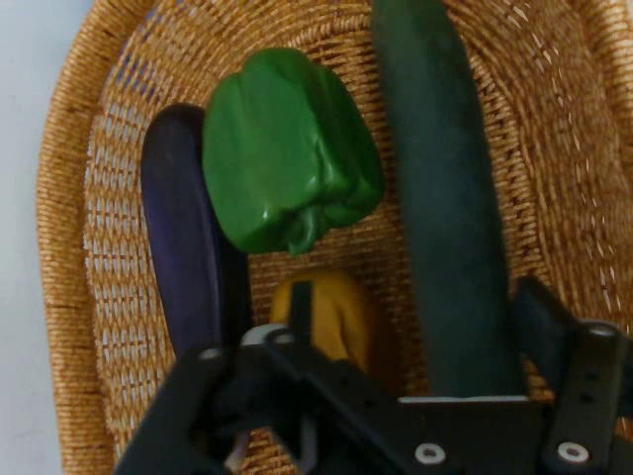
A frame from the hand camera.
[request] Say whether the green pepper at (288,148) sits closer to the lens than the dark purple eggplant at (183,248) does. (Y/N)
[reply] Y
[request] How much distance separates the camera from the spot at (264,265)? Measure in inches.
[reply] 11.9 inches
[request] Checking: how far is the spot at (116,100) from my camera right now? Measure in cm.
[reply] 29.2 centimetres
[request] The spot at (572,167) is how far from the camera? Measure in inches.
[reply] 9.0 inches
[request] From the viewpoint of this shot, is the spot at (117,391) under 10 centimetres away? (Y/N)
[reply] N
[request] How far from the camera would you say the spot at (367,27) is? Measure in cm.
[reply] 28.2 centimetres
